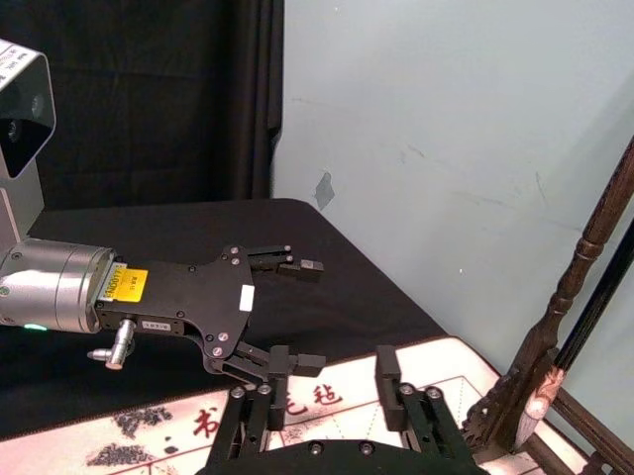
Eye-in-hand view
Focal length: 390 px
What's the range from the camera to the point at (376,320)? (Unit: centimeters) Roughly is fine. About 47 centimeters.
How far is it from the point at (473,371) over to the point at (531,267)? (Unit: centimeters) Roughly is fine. About 13 centimeters.
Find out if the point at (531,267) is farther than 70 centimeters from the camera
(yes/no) No.
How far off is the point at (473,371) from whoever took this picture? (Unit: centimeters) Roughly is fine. About 41 centimeters.
